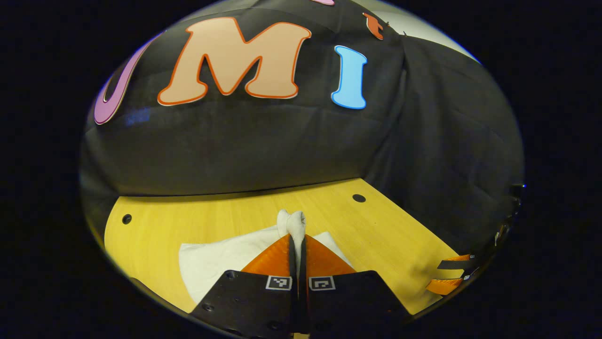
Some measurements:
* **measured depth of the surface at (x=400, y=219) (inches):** 17.4
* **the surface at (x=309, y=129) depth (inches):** 16.9
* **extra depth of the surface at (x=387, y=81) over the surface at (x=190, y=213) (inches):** 3.8
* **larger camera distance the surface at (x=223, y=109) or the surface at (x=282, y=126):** surface at (x=282, y=126)
